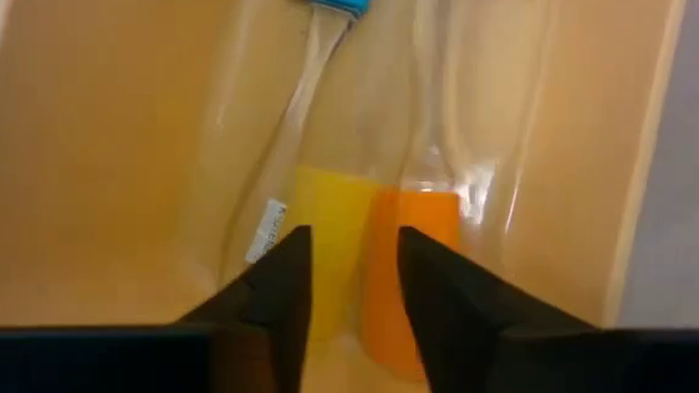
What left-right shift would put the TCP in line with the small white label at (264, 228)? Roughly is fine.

left 31 millimetres

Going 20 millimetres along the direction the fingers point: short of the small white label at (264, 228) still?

yes

